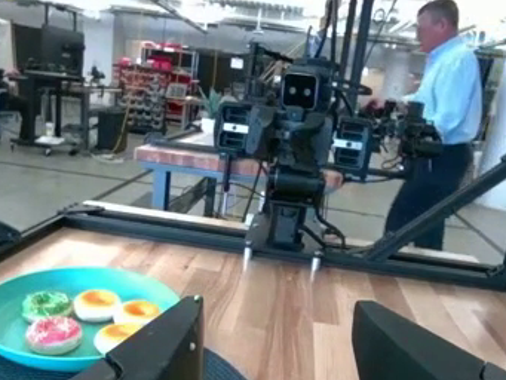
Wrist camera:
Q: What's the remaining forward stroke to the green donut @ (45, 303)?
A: 350 millimetres
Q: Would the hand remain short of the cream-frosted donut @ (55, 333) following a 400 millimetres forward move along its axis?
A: no
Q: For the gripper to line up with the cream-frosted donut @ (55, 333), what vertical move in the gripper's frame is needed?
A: down: 178 millimetres
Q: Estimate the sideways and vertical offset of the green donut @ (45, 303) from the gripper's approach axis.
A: left: 220 millimetres and down: 175 millimetres
